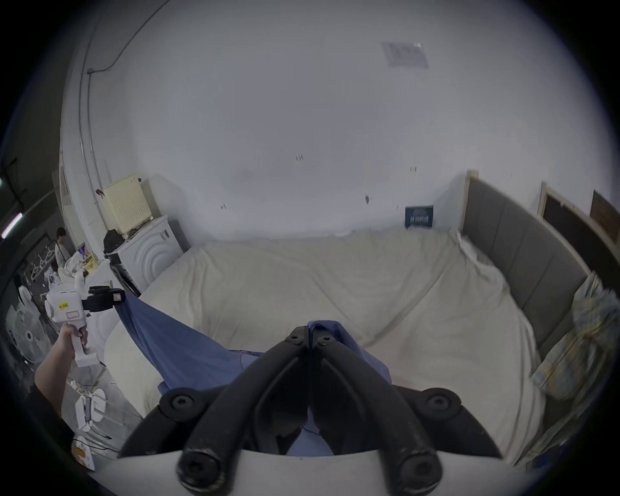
A string stretched from the surface at (224, 163) to the surface at (340, 139) would measure 74.2 centimetres.
The camera is separated from the surface at (340, 139) by 83.5 centimetres.
The range from the camera to the surface at (337, 108) is 74.5 centimetres.
Of the surface at (293, 203) and the surface at (296, 97), nearest the camera position is the surface at (296, 97).
The surface at (219, 159) lies at roughly 102.5 centimetres from the camera.
